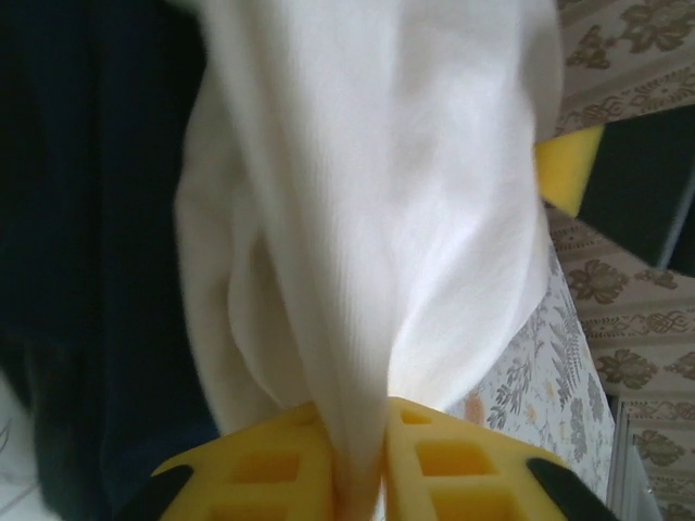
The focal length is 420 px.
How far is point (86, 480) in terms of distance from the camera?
0.102 meters

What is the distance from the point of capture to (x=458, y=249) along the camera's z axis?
0.136 metres

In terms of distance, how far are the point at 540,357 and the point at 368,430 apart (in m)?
0.394

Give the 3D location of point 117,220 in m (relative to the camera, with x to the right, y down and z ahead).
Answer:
(-0.059, -0.010, 0.107)

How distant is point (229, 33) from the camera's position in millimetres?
74

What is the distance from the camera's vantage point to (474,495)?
0.189ft

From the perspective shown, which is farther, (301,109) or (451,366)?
(451,366)

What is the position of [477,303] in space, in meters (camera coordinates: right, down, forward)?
(0.041, 0.014, 0.138)

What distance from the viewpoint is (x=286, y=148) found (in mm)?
75

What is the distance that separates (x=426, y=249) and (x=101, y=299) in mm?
88

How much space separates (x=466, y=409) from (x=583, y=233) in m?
0.357

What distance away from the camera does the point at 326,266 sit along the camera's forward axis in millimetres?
75

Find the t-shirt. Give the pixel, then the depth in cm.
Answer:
[369, 217], 8.4 cm

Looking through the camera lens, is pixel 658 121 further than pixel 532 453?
Yes

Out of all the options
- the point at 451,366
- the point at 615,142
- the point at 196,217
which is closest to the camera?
the point at 196,217

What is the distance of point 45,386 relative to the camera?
103 millimetres

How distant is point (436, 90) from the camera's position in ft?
0.458

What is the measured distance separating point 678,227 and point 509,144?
6.5cm
